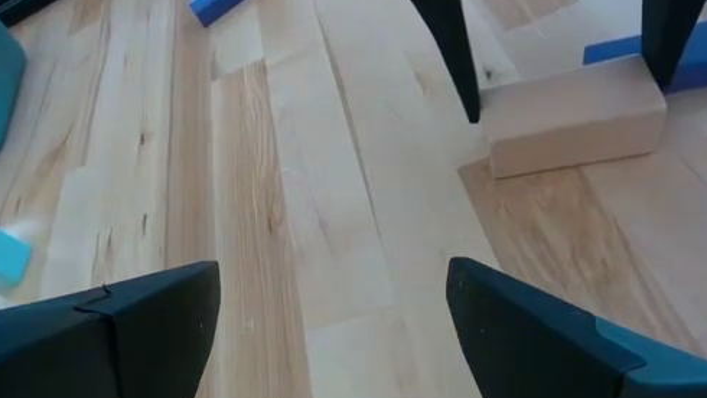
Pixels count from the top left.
How much jaw opening does the tan wooden block located at 574,117 require, in cm? Reply in plain English.
It's about 3.9 cm across.
Please report the distance between the lens and the tan wooden block located at 574,117. Use cm. Reply in plain English.
Looks like 18.4 cm.
